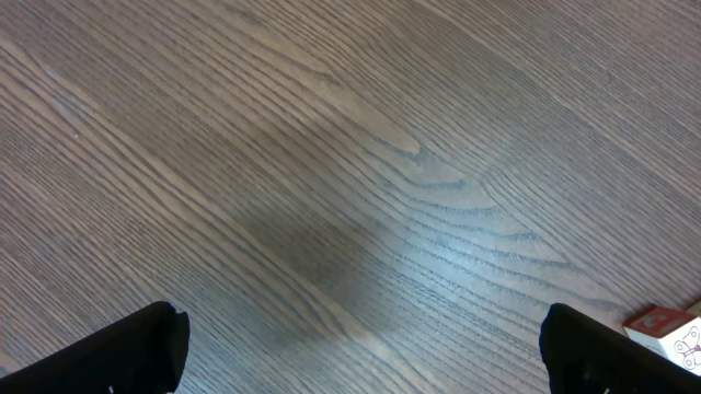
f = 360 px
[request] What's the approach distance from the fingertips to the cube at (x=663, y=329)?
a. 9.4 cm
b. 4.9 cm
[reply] a.
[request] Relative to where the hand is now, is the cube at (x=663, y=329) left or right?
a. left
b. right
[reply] b.
